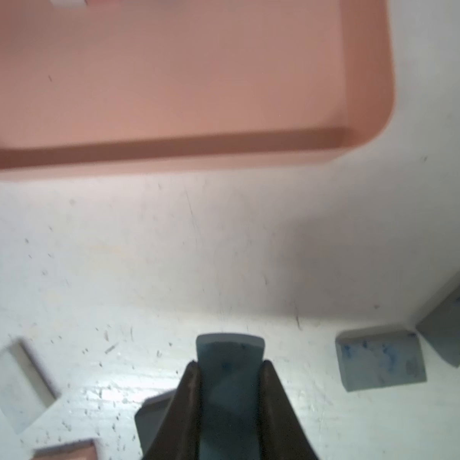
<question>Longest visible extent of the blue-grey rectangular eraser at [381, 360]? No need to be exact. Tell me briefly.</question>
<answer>The estimated length of the blue-grey rectangular eraser at [381, 360] is 2 inches.</answer>
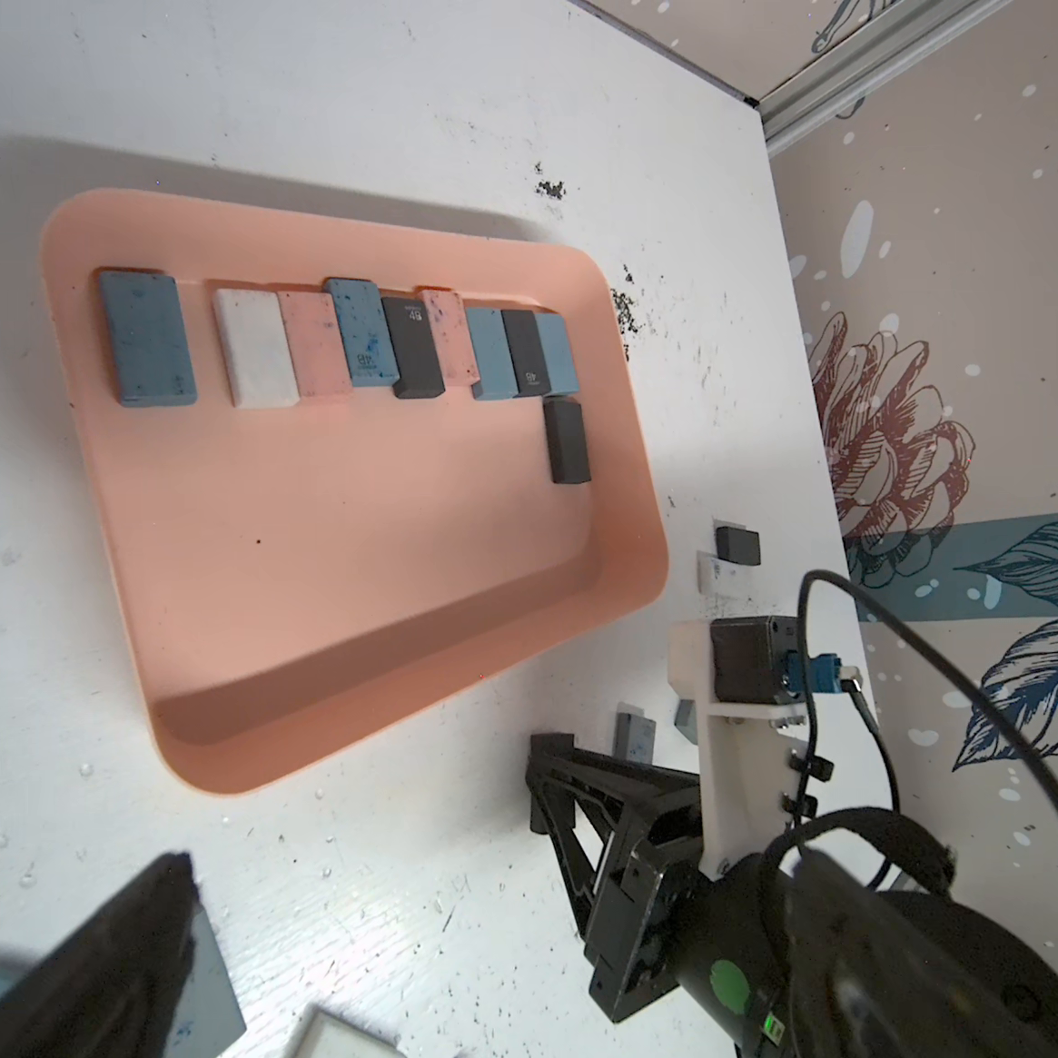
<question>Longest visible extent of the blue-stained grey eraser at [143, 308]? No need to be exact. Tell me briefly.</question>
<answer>The estimated length of the blue-stained grey eraser at [143, 308] is 2 inches.</answer>
